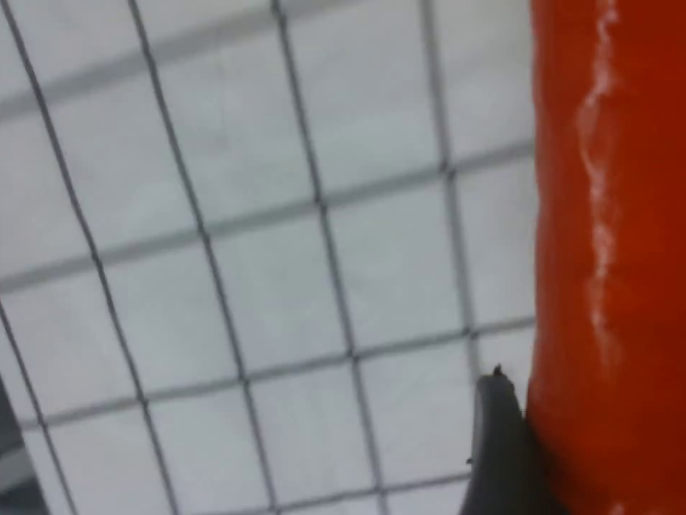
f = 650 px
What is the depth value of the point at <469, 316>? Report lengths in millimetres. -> About 215 millimetres.
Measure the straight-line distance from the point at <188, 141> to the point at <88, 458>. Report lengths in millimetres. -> About 135 millimetres.
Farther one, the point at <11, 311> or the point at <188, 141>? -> The point at <11, 311>.
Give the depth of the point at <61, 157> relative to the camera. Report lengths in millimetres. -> About 226 millimetres.
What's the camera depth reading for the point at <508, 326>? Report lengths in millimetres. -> About 214 millimetres.
